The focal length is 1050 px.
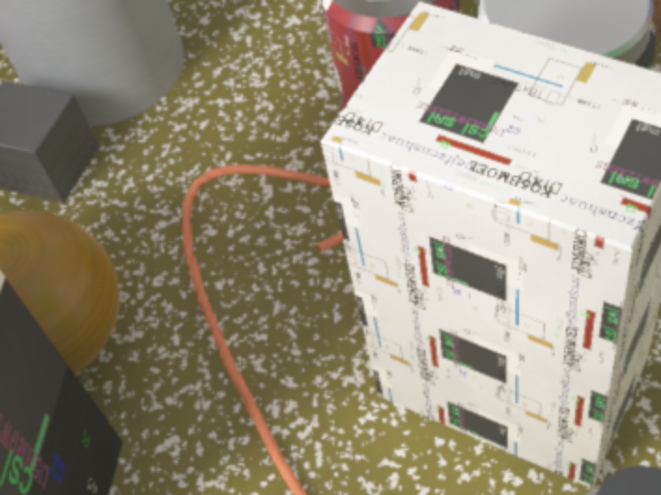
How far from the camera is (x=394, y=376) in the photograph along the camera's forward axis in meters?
0.429

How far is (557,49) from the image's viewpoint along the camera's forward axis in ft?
1.062

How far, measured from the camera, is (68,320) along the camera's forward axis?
0.438 metres

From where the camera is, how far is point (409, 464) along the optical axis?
0.436 metres

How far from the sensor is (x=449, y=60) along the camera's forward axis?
1.074ft

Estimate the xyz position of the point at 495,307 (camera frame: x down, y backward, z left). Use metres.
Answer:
(0.020, -0.342, -0.054)

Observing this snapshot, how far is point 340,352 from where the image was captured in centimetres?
47.1

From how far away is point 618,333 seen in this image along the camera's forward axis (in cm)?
31.7

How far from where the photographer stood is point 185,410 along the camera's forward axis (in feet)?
1.528
